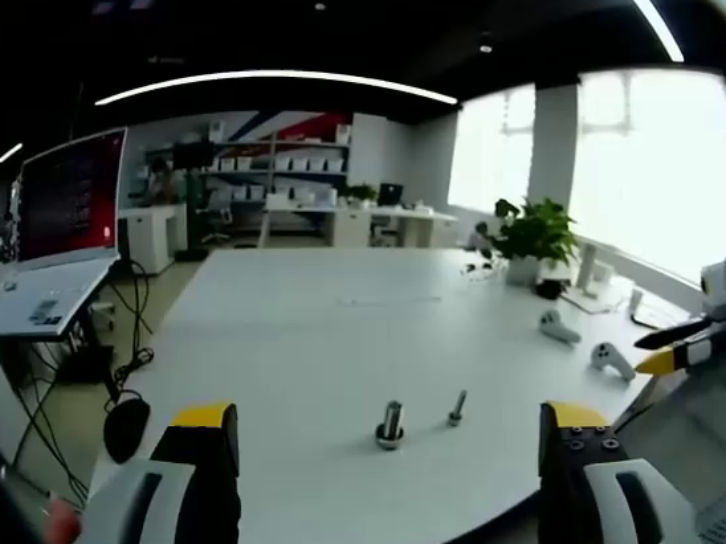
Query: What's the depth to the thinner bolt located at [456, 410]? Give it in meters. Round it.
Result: 0.3m
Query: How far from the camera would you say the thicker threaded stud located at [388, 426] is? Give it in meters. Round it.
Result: 0.3m
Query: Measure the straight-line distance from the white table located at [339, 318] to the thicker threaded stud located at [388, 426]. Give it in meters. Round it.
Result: 0.4m
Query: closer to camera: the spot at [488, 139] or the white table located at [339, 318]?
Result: the white table located at [339, 318]
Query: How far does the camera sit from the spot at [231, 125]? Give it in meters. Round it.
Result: 4.7m
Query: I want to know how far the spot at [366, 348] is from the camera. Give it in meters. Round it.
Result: 0.5m
